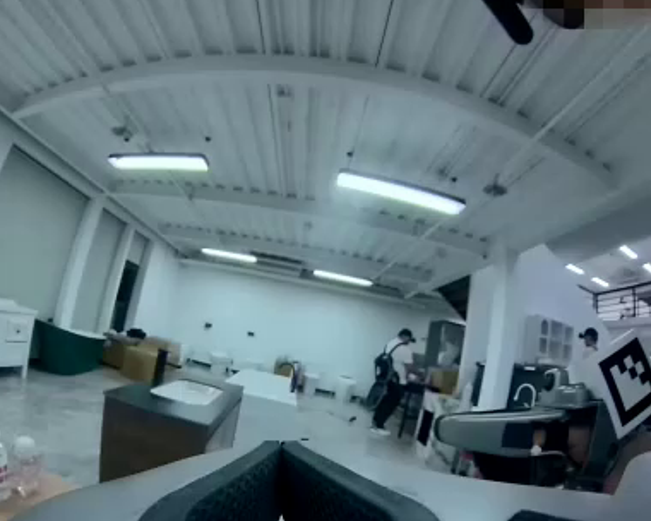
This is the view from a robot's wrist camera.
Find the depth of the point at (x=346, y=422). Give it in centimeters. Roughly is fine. About 361 cm
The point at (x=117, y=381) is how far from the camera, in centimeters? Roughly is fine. About 258 cm
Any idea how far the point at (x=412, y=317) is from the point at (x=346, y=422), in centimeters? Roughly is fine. About 283 cm
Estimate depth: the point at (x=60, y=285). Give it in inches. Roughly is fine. About 103 in
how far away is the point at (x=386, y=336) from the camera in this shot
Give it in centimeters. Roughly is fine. About 543 cm
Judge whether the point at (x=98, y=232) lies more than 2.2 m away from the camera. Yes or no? Yes
